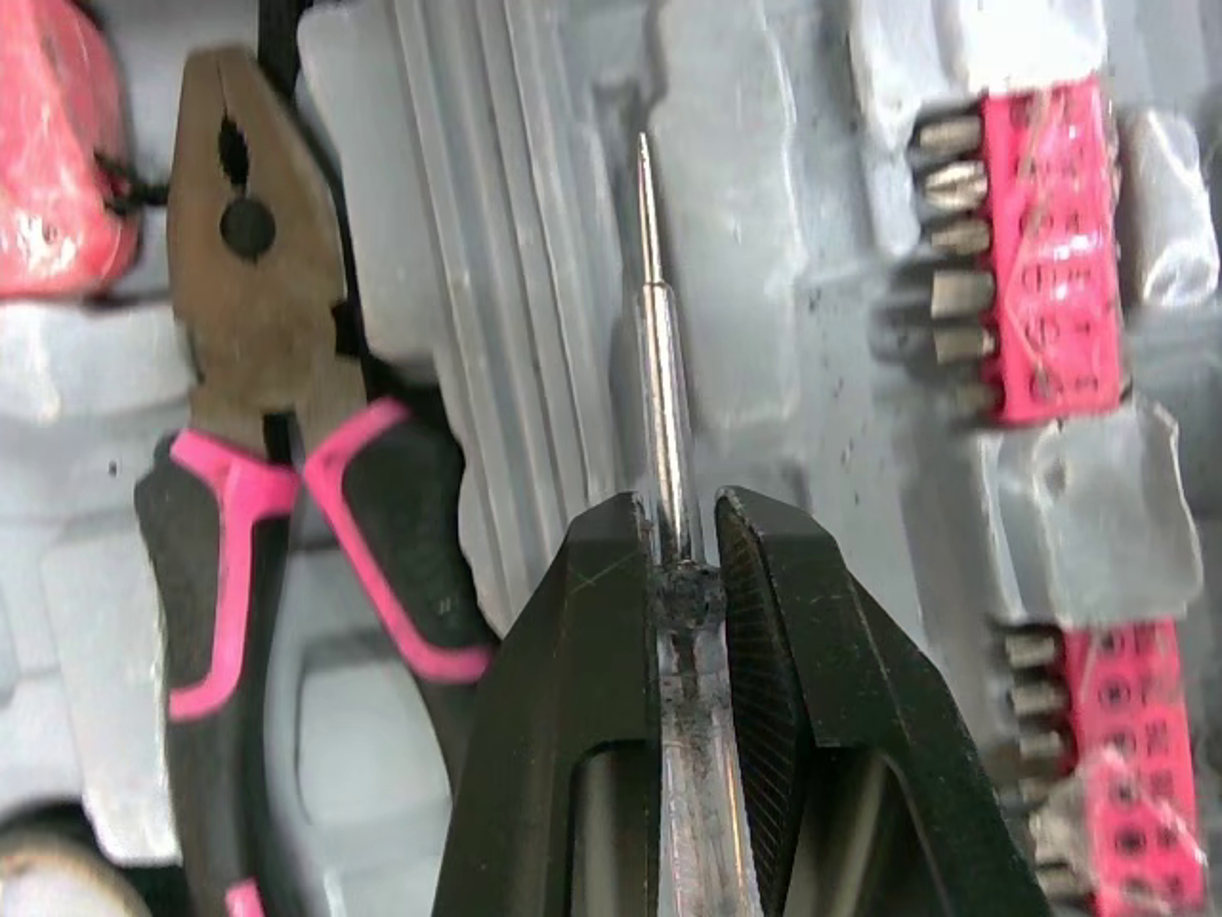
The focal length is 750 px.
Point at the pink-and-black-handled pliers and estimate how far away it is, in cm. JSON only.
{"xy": [256, 253], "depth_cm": 11.1}
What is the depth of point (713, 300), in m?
0.110
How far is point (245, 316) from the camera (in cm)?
11.1
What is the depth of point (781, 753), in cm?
6.4
